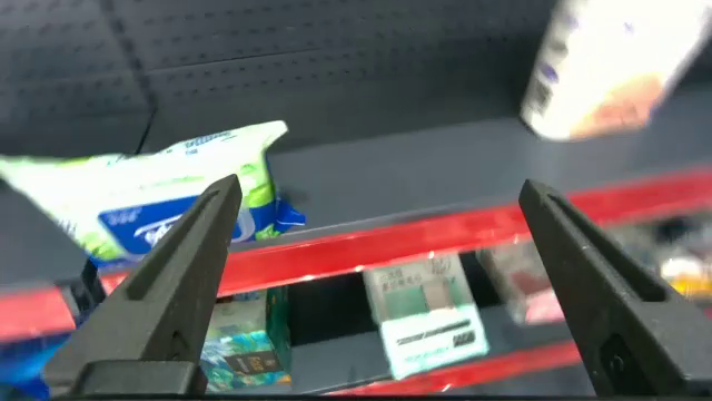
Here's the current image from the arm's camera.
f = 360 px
**Question:** How far off is the spot at pixel 131,260 from whoever took this picture, in inches? A rough figure will do. Say it as you would aloud.
**Answer:** fifteen inches

**Question:** Give me the depth of the spot at pixel 562,153. I need it in inches. A rough figure will do. Say it as you would aloud.
**Answer:** sixteen inches

**Question:** Of the spot at pixel 257,270 and the spot at pixel 336,33, which sits deeper in the scene?
**Answer:** the spot at pixel 336,33

**Question:** Taking depth into account, what's the distance between the spot at pixel 352,214 and the spot at pixel 131,260, in inches? A rough figure will do. Say it as you would aloud.
**Answer:** nine inches

**Question:** How far is the spot at pixel 403,353 to the spot at pixel 562,153, in inches? A rough figure will do. Say it as you would aloud.
**Answer:** sixteen inches

**Question:** Estimate depth: the spot at pixel 352,214. I need it in inches. A rough figure will do. Say it as you would aloud.
**Answer:** fifteen inches

**Question:** Which is at a greater distance from the camera, the spot at pixel 403,353 or the spot at pixel 384,253?
**Answer:** the spot at pixel 403,353

